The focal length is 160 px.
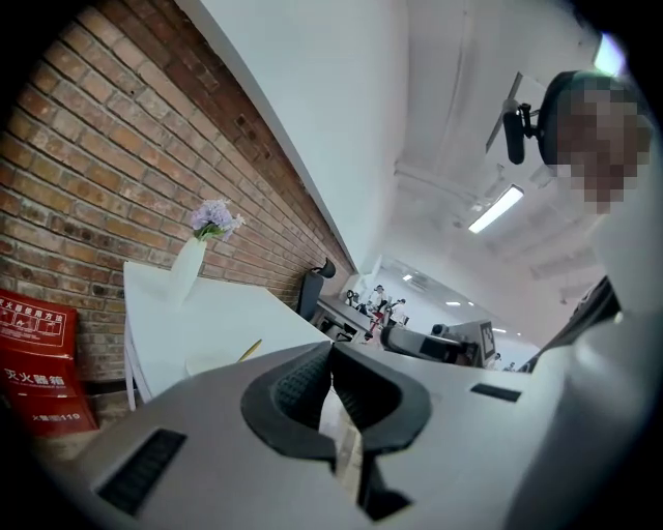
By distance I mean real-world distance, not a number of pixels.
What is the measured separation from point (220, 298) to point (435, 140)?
8.709 feet

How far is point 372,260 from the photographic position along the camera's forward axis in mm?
3502

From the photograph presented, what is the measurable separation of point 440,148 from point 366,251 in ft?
6.524

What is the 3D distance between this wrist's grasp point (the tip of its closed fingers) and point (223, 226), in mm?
395

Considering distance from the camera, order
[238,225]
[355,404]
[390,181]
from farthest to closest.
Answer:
[390,181] → [238,225] → [355,404]

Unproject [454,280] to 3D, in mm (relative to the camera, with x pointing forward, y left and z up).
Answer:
(3072, -2812, -331)

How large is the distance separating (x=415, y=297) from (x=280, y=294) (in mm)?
4414

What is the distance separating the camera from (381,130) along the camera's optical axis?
1.072 meters

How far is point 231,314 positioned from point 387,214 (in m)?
3.201

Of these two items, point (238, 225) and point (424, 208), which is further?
point (424, 208)

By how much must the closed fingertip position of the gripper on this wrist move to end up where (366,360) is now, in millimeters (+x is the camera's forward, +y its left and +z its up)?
(-32, -11, 0)

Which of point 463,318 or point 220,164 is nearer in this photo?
point 220,164

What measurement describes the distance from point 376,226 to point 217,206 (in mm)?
2607

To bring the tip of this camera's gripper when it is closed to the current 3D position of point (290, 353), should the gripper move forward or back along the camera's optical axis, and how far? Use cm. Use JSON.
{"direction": "back", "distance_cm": 2.3}

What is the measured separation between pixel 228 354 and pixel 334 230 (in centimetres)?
124.4

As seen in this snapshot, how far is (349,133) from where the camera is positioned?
2.513 feet

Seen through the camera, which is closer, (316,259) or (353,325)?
(316,259)

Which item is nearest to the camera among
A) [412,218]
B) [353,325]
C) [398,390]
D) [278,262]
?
[398,390]

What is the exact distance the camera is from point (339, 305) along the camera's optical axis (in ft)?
7.670

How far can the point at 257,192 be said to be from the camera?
66.5 cm

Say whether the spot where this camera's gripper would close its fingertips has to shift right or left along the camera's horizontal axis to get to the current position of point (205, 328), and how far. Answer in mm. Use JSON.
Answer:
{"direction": "left", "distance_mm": 378}

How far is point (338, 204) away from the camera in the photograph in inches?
43.70

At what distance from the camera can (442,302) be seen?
4217 millimetres

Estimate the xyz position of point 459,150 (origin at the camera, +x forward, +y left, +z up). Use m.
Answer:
(1.384, -1.611, 1.464)

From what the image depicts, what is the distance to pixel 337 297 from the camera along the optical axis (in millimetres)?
3283

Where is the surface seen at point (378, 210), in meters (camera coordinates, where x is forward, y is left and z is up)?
(2.234, -0.699, 0.832)

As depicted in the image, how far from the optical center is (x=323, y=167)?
2.492 feet
